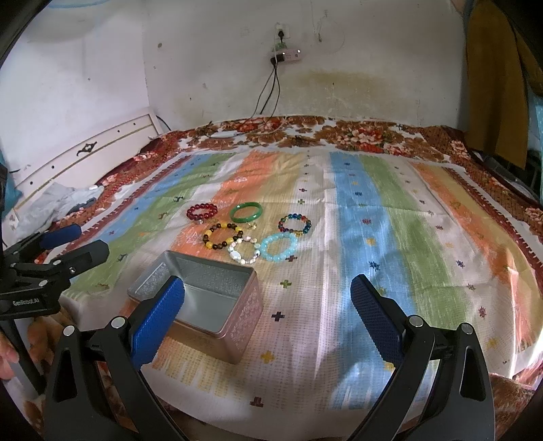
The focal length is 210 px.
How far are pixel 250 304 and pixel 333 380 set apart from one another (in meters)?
0.13

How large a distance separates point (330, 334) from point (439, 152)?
1.03 metres

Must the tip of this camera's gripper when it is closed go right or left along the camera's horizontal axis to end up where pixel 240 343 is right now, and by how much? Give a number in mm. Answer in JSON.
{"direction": "left", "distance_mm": 33}

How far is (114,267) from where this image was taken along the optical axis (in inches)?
12.87

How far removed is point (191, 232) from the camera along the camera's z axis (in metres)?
0.41

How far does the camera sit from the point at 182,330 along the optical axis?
0.18 metres

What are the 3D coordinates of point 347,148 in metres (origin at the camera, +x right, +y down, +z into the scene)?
(0.324, -0.313, 0.796)

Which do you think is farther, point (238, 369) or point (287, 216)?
point (287, 216)

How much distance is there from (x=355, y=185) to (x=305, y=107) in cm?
74.6

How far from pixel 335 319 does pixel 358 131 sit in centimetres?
95.8

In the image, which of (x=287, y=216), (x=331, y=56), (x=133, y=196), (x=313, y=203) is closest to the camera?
(x=287, y=216)

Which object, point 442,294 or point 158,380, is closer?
point 158,380

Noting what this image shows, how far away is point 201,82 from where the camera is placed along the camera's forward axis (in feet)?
3.40

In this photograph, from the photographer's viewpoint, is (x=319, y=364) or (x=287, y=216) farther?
(x=287, y=216)

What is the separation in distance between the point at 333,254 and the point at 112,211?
65.8 cm

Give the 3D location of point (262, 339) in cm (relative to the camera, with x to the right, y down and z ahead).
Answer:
(-1.0, 13.7, 21.7)

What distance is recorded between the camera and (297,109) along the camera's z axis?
41.50 inches

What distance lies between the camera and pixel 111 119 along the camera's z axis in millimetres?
865

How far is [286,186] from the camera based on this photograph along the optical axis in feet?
1.78

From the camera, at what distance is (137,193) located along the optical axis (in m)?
0.63

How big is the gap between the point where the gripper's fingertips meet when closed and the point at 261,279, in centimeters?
18.1

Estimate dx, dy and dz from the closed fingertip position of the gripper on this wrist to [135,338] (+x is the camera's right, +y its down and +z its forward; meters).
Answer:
(-0.052, 0.007, -0.071)

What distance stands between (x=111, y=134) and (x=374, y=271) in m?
1.37

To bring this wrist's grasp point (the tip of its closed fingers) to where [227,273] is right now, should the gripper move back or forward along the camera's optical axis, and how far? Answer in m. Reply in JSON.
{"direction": "forward", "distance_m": 0.114}

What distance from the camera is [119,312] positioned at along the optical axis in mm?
238

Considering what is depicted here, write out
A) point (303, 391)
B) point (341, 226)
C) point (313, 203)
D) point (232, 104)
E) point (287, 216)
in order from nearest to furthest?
point (303, 391), point (341, 226), point (287, 216), point (313, 203), point (232, 104)

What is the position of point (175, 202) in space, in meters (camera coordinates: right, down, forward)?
(-0.261, -0.056, 0.532)
